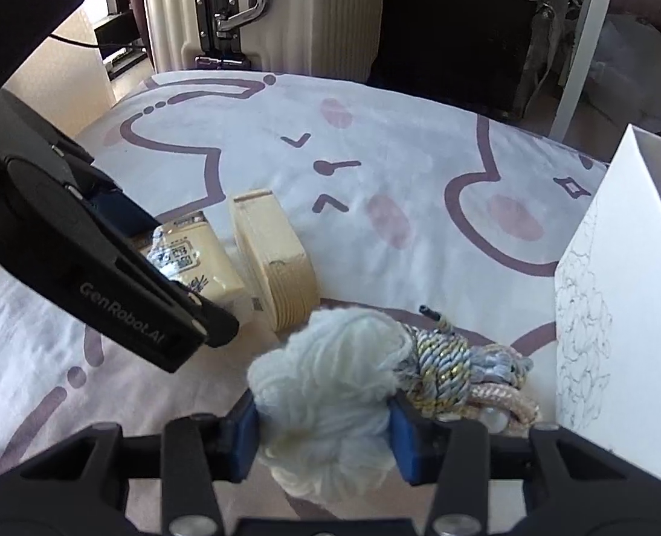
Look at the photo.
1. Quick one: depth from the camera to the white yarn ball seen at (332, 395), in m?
About 0.122 m
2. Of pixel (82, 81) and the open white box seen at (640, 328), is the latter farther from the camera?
No
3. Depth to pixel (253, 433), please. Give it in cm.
About 11.1 cm
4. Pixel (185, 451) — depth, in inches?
About 3.0 in
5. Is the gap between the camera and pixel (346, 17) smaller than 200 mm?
No
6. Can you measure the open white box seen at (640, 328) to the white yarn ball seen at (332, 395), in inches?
About 4.8 in
